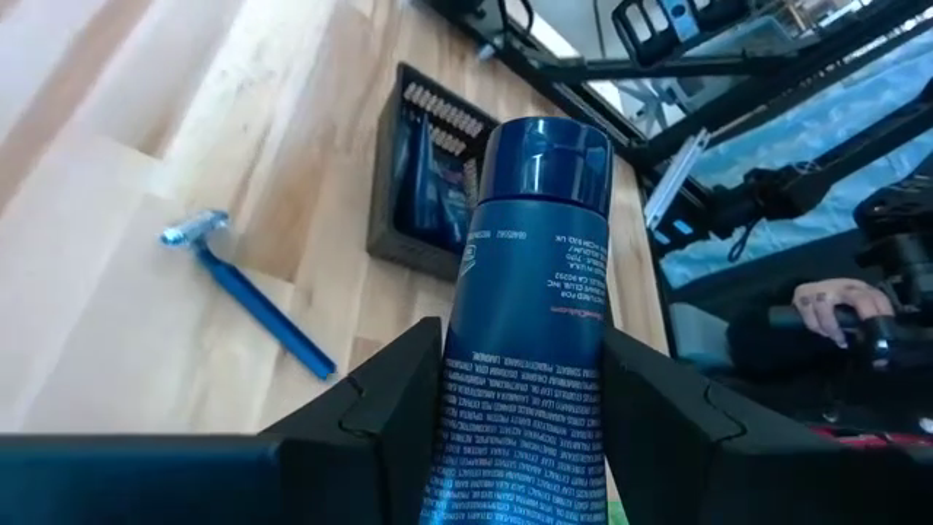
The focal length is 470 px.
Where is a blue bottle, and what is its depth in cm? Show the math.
Location: (524, 298)
Edge pixels: (449, 320), (604, 322)
Span in the image = sqrt((604 - 449)^2 + (322 - 320)^2) = 155 px
Real span: about 3.1 cm
Distance from the camera = focal length * real span / span in the image = 470 * 3.1 / 155 = 9.4 cm
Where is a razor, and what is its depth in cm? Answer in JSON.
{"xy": [247, 286], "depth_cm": 26.4}
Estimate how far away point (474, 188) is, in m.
0.416
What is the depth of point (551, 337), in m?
0.088
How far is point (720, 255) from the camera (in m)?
2.371
